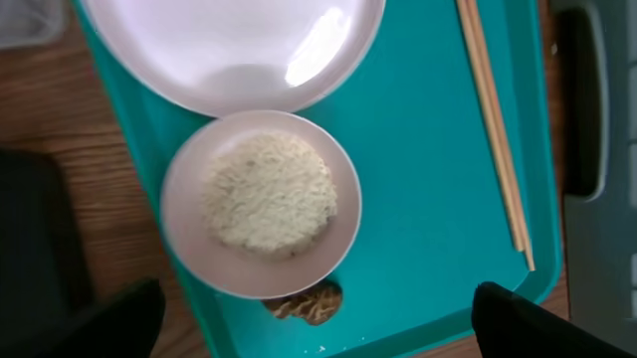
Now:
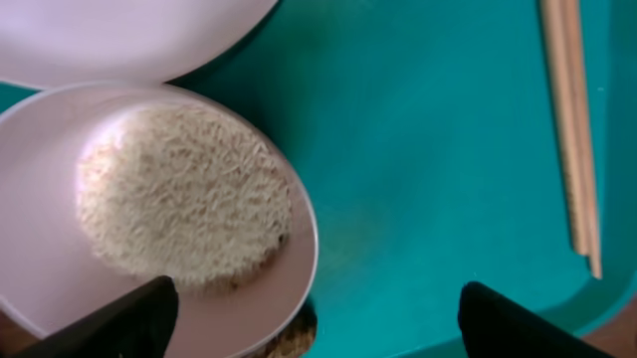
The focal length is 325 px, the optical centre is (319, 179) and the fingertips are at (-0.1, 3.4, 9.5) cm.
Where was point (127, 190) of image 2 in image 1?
[234, 182]
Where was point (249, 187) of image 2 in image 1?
[312, 184]
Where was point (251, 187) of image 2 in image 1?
[313, 184]
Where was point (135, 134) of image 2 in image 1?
[244, 148]
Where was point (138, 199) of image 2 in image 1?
[241, 188]
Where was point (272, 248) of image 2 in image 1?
[322, 225]
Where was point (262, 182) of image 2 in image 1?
[320, 181]
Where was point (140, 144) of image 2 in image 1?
[247, 154]
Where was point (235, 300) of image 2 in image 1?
[293, 262]
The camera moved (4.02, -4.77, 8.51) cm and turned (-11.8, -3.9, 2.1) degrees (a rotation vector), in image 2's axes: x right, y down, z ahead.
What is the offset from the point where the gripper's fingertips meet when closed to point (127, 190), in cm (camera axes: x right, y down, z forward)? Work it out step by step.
In image 1: (234, 182)
Lens distortion: small
With the camera's turn undone = (234, 182) rotated by (11.8, 3.9, -2.1) degrees = (255, 117)
Shift in x = 255 - 127 = 128 px
Pixels from centre = 255 - 319 = -64 px
Depth = (focal length · move right - pixels from centre · move ahead) / shift = (325 · 4.02 - (-64) · 8.51) / 128 = (1306.5 - (-544.64)) / 128 = 1851.14 / 128 = 14.5 cm
Right of the camera = (x - centre x) · depth / focal length = (127 - 319) · 14.5 / 325 = -8.6 cm
Down from the camera = (y - centre y) · depth / focal length = (190 - 179) · 14.5 / 325 = 0.5 cm
From the fingertips = (right, down, depth) - fingertips = (-8.6, 0.5, 14.5) - (-0.1, 3.4, 9.5) = (-8.5, -2.9, 5.0) cm
If I closed now, would that point be between the fingertips? no
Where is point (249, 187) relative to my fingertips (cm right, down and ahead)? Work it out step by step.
In image 1: (312, 184)
Lens distortion: small
With the camera's turn undone = (312, 184) rotated by (11.8, 3.9, -2.1) degrees = (333, 116)
Shift in x = 333 - 249 = 84 px
Pixels from centre = 333 - 319 = 14 px
Depth = (focal length · move right - pixels from centre · move ahead) / shift = (325 · 4.02 - 14 · 8.51) / 84 = (1306.5 - 119.14) / 84 = 1187.36 / 84 = 14.1 cm
Right of the camera = (x - centre x) · depth / focal length = (249 - 319) · 14.1 / 325 = -3.0 cm
Down from the camera = (y - centre y) · depth / focal length = (187 - 179) · 14.1 / 325 = 0.3 cm
From the fingertips = (right, down, depth) - fingertips = (-3.0, 0.3, 14.1) - (-0.1, 3.4, 9.5) = (-2.9, -3.1, 4.6) cm
If I closed now, would that point be between the fingertips? no
